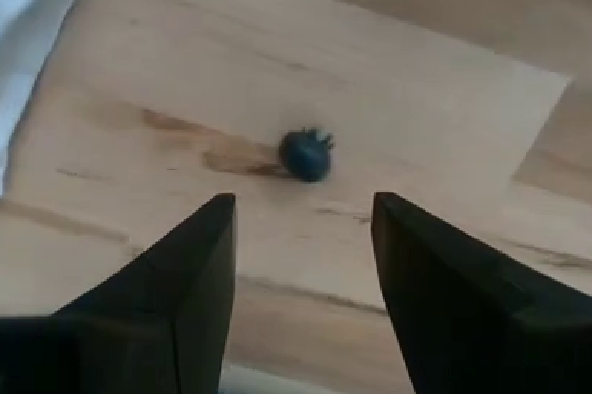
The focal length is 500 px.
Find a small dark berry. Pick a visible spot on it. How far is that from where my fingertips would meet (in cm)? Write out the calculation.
Where the fingertips would meet: pixel (312, 213), depth ~ 10.9 cm
Small dark berry: pixel (304, 152), depth ~ 13.0 cm
Forward = object depth - fingertip depth = 13.0 - 10.9 = 2.1 cm
Right of the fingertips ~ 0.0 cm
Down from the fingertips ~ -1.2 cm
Total distance = sqrt(forward**2 + right**2 + down**2) = sqrt(2.1**2 + 0.0**2 + (-1.2)**2) = 2.4 cm
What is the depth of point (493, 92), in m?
0.132
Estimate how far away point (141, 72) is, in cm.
13.4
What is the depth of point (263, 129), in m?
0.139
